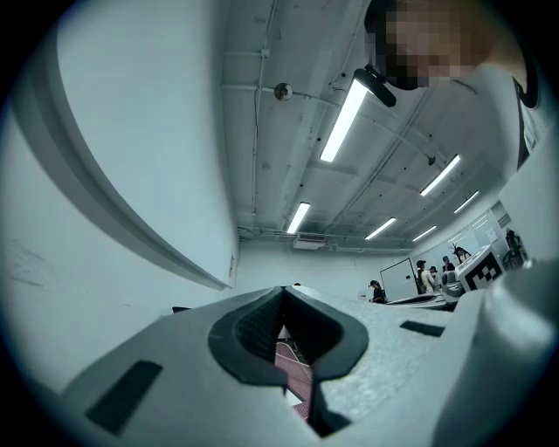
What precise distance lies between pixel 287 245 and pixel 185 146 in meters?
4.246

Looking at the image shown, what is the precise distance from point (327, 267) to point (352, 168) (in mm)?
3461

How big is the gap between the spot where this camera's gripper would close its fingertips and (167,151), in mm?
1088

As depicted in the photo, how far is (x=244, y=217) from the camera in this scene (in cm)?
346.8

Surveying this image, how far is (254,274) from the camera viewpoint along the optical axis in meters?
4.012

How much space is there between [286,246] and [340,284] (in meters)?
2.397

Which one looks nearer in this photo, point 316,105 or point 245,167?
point 316,105

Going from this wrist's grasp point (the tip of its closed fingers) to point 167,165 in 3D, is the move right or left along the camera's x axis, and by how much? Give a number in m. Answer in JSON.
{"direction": "left", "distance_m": 0.786}

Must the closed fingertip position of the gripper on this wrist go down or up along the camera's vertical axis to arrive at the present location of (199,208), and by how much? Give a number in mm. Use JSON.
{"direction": "up", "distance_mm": 217}

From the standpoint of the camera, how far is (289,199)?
3014 mm

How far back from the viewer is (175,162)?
777 mm

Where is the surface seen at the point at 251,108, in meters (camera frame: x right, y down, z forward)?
(-0.401, -1.545, 1.427)

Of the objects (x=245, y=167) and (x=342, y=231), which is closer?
(x=245, y=167)

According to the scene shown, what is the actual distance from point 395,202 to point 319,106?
3992mm

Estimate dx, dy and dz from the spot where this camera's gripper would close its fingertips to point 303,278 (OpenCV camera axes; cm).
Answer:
(75.4, 180.6, 410.9)

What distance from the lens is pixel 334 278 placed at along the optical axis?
172.34 inches

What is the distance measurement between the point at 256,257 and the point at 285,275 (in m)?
1.135

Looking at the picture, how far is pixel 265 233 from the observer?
4.188m

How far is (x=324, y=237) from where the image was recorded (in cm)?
427.7

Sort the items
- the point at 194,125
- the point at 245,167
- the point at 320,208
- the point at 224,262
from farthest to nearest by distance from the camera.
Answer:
the point at 320,208, the point at 224,262, the point at 245,167, the point at 194,125

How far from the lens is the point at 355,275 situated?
4546 mm

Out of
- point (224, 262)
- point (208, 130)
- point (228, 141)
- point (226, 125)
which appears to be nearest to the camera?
point (208, 130)

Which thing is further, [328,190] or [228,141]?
[328,190]

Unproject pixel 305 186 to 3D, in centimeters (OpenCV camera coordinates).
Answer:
(56.2, -84.7, 295.4)

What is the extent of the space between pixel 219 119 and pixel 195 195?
3.505 feet

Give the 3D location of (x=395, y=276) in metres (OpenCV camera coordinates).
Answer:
(3.159, 1.478, 2.826)

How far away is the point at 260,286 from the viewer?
12.658 feet
